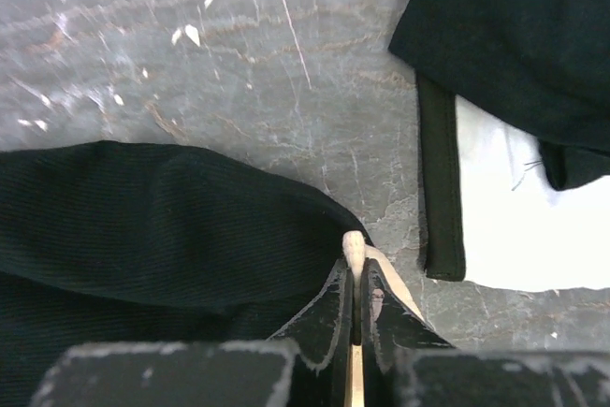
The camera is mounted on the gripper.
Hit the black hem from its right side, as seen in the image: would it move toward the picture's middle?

Yes

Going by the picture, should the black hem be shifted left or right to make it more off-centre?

Right

